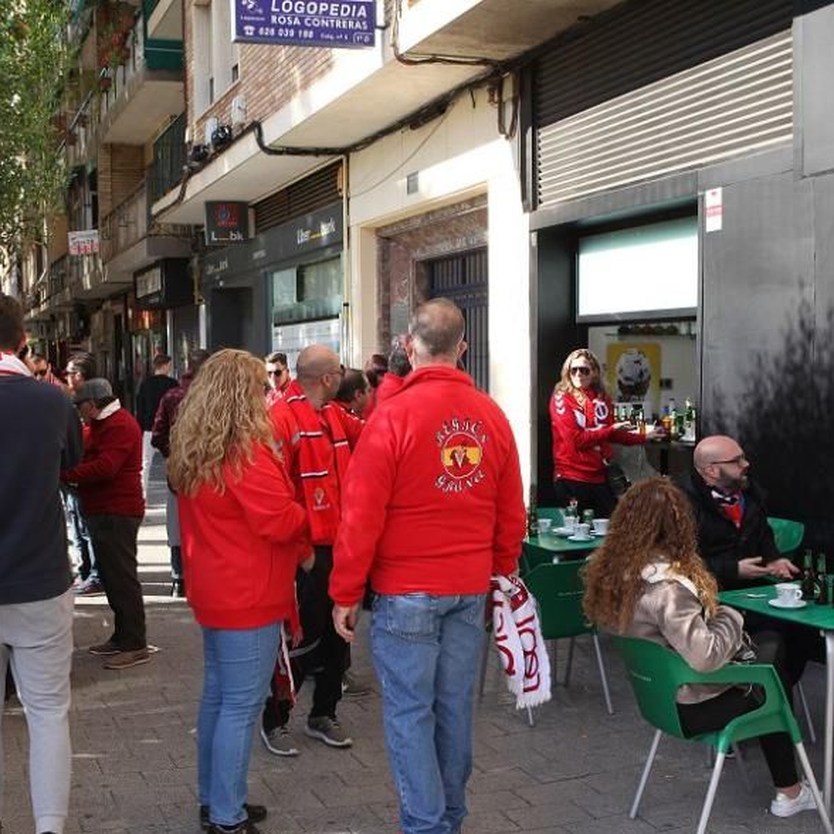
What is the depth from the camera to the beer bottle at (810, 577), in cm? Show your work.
Edges: (811, 548), (809, 599)
Actual size across the view ≈ 21.9 cm
Apparent size = √((811 - 809)² + (599 - 548)²) = 51 px
Focal length ≈ 1200 px
Depth = focal length × actual size / apparent size = 1200 × 21.9 / 51 = 515.3 cm
